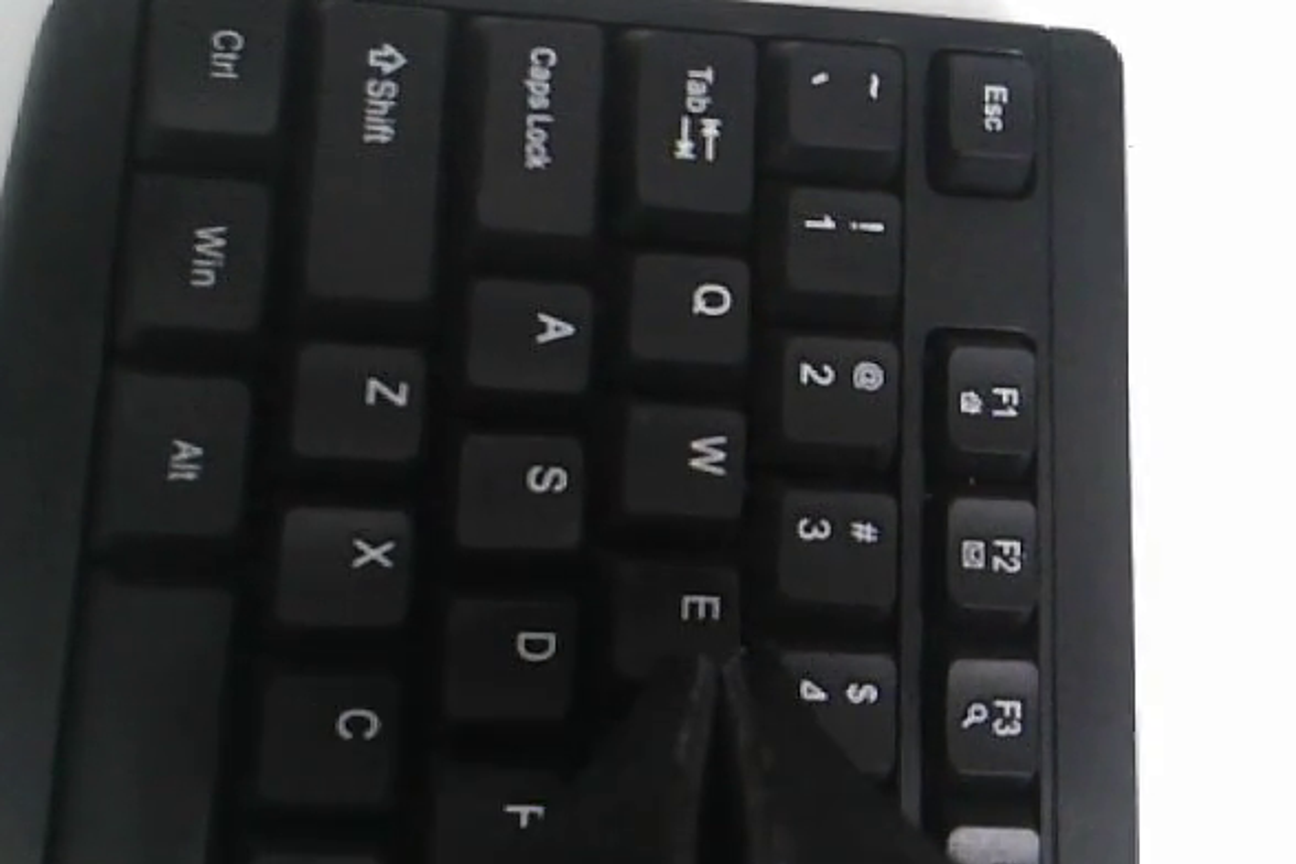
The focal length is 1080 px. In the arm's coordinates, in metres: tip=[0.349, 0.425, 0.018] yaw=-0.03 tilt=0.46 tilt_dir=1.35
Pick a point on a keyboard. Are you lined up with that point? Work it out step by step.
Keyboard: at (481, 358)
Going straight down, the gripper lands at: (712, 782)
Gap right in the picture: about -0.027 m
Gap up in the picture: about 0.048 m
Picture right, in the arm's axes = (cos(yaw), sin(yaw)) = (cos(-0.03), sin(-0.03)) = (1.000, -0.030)
Picture up, in the arm's axes = (-sin(yaw), cos(yaw)) = (0.030, 1.000)
Move = gap right * picture right + gap up * picture up = -0.027 * (1.000, -0.030) + 0.048 * (0.030, 1.000) = (-0.026, 0.049) m
Goal = tip + move = (0.349, 0.425) + (-0.026, 0.049) = (0.323, 0.474) m
Distance to move = sqrt((-0.026)^2 + 0.049^2) = 0.055 m
Lined up (within 0.02 m)? 0.055 >= 0.02, so no
